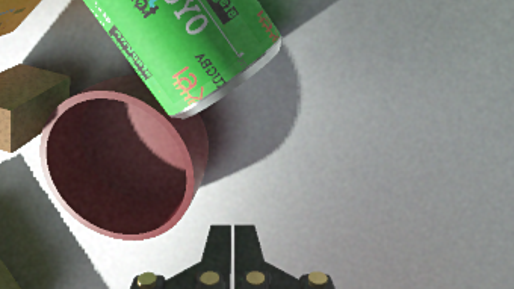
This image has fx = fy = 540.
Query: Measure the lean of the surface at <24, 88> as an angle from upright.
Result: about 0°
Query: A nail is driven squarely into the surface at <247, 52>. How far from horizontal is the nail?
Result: about 44°
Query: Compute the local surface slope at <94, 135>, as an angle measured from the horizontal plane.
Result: about 0°
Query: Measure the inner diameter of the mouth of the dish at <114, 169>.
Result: about 8cm
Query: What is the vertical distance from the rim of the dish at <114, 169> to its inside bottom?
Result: about 3cm
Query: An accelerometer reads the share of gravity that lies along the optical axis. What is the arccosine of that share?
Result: about 27°
